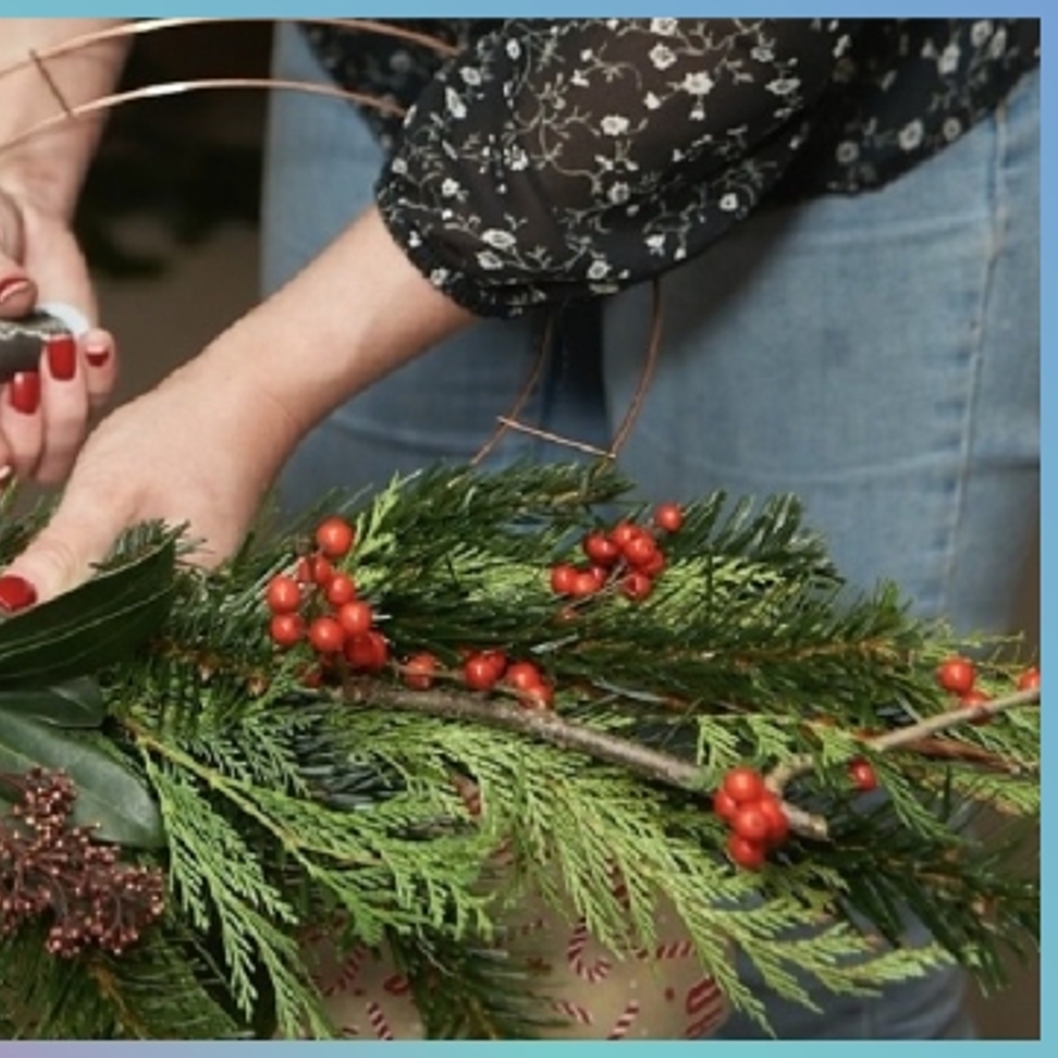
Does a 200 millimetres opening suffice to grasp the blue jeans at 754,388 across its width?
no
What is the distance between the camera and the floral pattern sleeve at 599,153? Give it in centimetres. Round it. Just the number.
137
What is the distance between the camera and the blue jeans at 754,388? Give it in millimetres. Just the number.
1554
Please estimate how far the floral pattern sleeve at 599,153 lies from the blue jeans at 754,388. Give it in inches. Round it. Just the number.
9
